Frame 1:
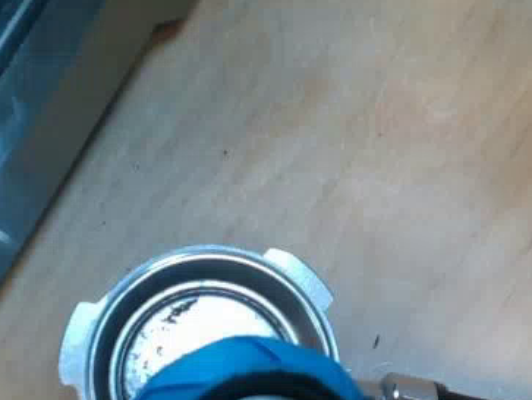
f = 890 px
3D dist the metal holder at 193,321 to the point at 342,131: 4 in.
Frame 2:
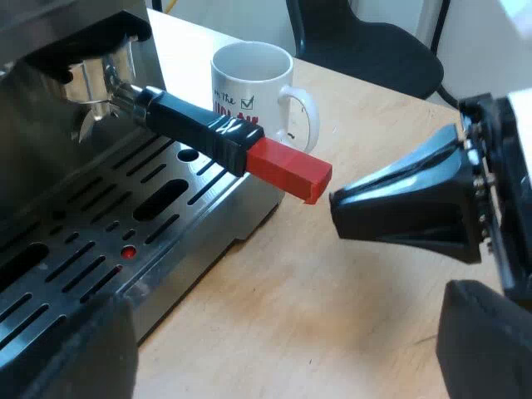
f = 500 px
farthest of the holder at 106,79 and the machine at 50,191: The machine.
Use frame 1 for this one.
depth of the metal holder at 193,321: 9 in.
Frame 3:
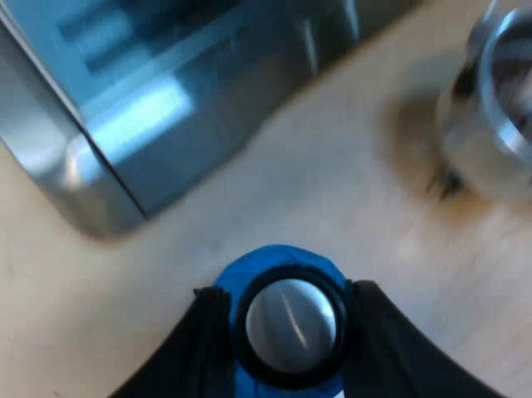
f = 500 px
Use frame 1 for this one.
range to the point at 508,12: 12 in.
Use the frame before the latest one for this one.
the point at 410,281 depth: 17 in.
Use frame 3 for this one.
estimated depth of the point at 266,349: 4 in.
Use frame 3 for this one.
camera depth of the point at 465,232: 9 in.
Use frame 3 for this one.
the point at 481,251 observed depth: 9 in.
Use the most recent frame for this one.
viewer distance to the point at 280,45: 7 in.
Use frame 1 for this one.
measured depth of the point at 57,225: 11 in.
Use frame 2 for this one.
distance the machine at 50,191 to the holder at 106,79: 5 in.
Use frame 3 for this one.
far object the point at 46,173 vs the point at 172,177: The point at 172,177.
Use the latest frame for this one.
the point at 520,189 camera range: 7 in.
